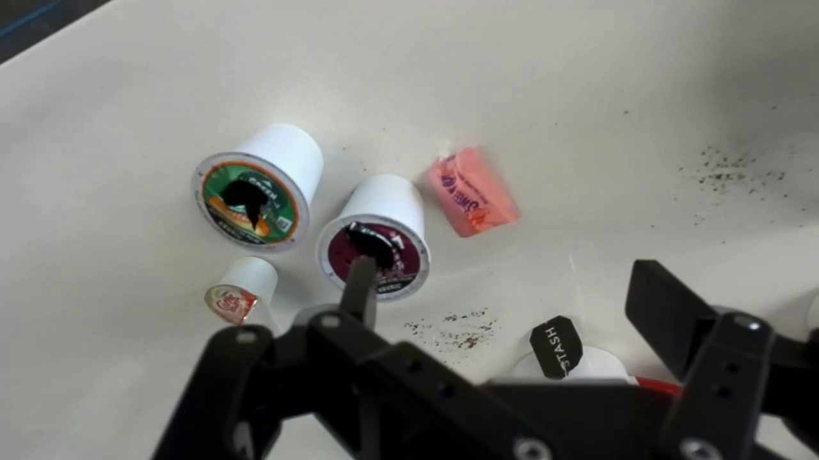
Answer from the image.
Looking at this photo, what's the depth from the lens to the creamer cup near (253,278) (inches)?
around 10.1 inches
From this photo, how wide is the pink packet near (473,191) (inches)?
around 1.3 inches
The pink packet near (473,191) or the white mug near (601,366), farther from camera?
the white mug
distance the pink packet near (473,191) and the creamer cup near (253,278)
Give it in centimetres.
around 12.9 centimetres
